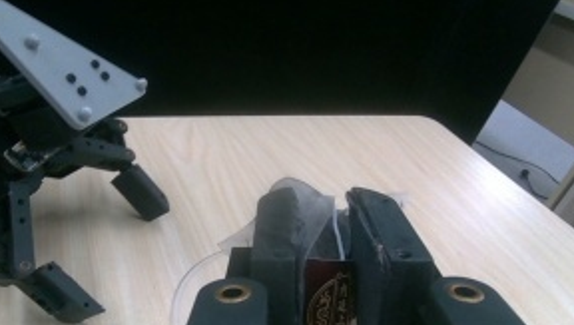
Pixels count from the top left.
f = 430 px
Input: How far apart, point to point, are the surface at (40,138) and the surface at (389,150)? Use a full sentence.
Output: Between the surface at (40,138) and the surface at (389,150), the distance is 35.0 centimeters.
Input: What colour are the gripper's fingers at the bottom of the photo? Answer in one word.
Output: Black
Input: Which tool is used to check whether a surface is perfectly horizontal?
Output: A spirit level
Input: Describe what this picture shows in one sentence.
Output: A robot's gripper reaches over a pale wood-grain table, with another robotic arm on the left and a black backdrop behind.
Input: Quick one: depth of the surface at (559,194)? Use a full sentence.
Output: As far as I can tell, the surface at (559,194) is 152.0 centimeters from the camera.
Input: Can you tell me which is farther away, the spot at (329,304) or the surface at (98,234)? Use a full sentence.
Output: In terms of distance to the camera, between the spot at (329,304) and the surface at (98,234) the larger belongs to the surface at (98,234).
Input: Kindly provide the distance between the spot at (329,304) and the surface at (98,234). Use a full sentence.
Output: Taking depth into account, the spot at (329,304) and the surface at (98,234) are 24.9 centimeters apart.
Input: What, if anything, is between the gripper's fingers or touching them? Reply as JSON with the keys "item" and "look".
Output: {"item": "unidentified thin item", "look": "translucent, sheet-like material with a dark reddish-brown part bearing gold markings"}
